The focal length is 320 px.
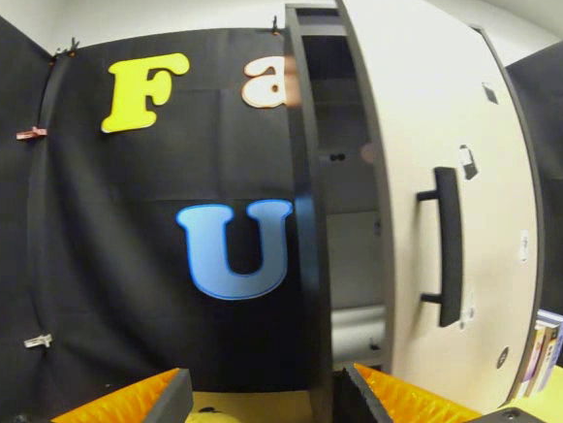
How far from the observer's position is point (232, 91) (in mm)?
931

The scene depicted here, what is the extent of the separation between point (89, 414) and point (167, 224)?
84.1 centimetres

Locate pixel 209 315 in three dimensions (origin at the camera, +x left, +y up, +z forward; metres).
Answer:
(0.214, -0.356, 0.867)

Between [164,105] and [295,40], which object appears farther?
[164,105]

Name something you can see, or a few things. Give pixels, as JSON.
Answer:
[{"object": "cabinet door", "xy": [449, 193]}]

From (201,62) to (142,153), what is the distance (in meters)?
0.409

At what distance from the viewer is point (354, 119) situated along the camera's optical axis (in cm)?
72.1

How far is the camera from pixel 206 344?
0.857 metres

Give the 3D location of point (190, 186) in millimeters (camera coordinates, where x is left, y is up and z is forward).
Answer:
(268, 85, 886)

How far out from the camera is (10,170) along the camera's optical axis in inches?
26.40

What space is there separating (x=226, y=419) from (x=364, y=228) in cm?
61.3

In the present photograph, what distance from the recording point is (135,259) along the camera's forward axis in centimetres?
84.0

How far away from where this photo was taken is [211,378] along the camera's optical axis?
2.783 feet

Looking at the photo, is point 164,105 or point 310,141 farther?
point 164,105

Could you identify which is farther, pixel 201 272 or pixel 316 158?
pixel 201 272

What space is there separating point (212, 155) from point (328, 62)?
473 millimetres

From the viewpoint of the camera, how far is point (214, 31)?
939mm

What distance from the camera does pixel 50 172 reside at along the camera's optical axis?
2.608ft
